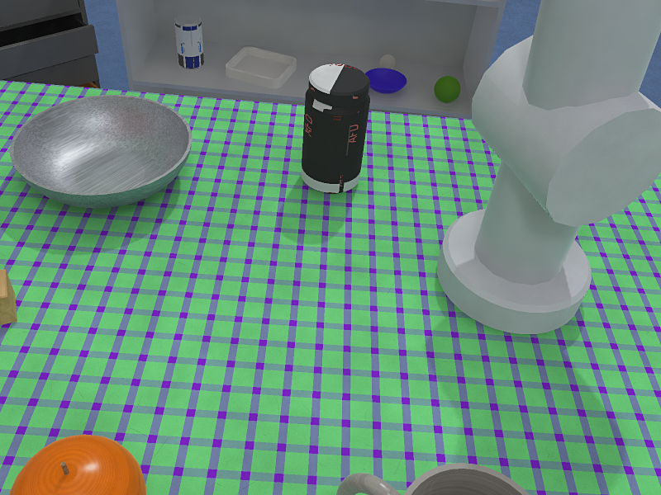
camera depth of the jar located at (335, 128)	58.5cm
distance from the bowl located at (102, 150) to the spot at (473, 80)	118.4cm
farther object (the spot at (473, 80) | the bowl located at (102, 150))	The spot at (473, 80)
range to the spot at (500, 219)	50.2cm
closest between the spot at (636, 459) and the spot at (126, 481)	The spot at (126, 481)
farther from viewpoint the spot at (635, 143) vs the spot at (380, 272)	The spot at (380, 272)
the spot at (2, 97) depth (from camera)	72.3cm
